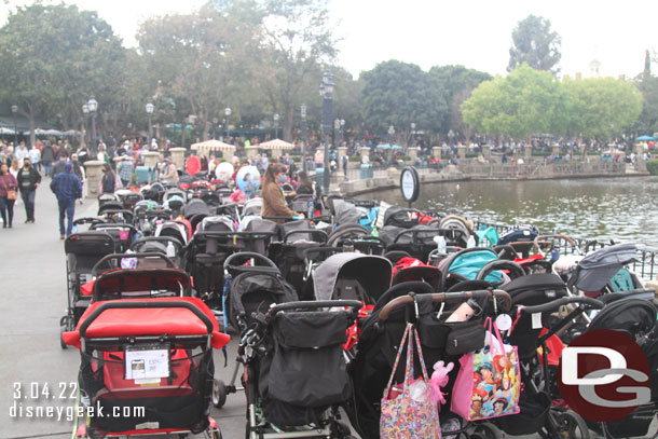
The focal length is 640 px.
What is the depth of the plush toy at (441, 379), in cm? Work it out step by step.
Edge pixels: (448, 363), (438, 404)
True size: about 26.0 cm
Size in the image = sqrt((448 - 438)^2 + (404 - 363)^2) = 42 px
Distance from the camera = focal length * true size / size in the image = 640 * 26.0 / 42 = 396.2 cm
